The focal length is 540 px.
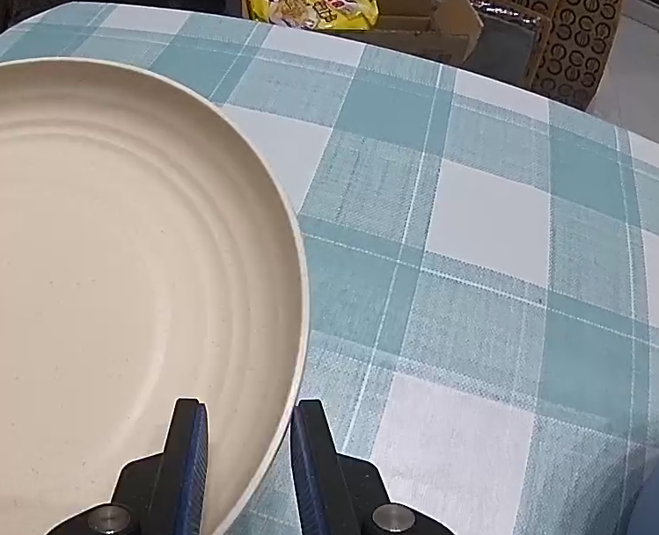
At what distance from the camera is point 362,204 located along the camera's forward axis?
1.039 feet

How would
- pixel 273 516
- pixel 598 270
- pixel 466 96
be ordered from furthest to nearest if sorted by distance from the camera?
pixel 466 96 → pixel 598 270 → pixel 273 516

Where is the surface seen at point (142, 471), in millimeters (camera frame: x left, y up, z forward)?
(33, -37, 89)

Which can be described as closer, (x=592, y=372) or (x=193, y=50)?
(x=592, y=372)

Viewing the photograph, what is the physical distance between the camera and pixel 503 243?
0.310 m

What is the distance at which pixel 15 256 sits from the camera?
16.1 cm

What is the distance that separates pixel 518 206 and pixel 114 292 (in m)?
0.256

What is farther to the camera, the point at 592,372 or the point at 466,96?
the point at 466,96

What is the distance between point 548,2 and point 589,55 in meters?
0.135

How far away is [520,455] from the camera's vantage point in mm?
242

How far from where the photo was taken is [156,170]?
17.1 centimetres

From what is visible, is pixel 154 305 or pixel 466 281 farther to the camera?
pixel 466 281

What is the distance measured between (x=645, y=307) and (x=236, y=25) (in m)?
0.370

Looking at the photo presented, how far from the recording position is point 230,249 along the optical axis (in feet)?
0.520

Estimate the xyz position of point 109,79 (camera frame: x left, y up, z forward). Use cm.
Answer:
(7.5, 6.7, 17.0)

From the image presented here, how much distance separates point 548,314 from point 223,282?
204 millimetres

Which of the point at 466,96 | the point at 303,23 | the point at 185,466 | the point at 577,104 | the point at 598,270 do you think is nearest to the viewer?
the point at 185,466

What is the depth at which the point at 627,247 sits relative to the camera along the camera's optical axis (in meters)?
0.321

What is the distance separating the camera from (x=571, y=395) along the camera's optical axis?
0.858 ft

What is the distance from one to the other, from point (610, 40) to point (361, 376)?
0.993 meters

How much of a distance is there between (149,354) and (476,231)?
21.9cm

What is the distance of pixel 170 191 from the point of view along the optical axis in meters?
0.168

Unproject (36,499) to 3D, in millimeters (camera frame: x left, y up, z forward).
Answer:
(84, -69, 131)
